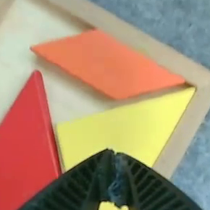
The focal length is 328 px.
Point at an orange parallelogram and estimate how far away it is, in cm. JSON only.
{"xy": [105, 61], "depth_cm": 17.7}
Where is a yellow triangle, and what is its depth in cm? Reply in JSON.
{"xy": [128, 126], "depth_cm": 17.5}
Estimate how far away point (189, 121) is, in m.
0.175
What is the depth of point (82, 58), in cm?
17.8
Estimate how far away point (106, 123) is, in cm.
17.5
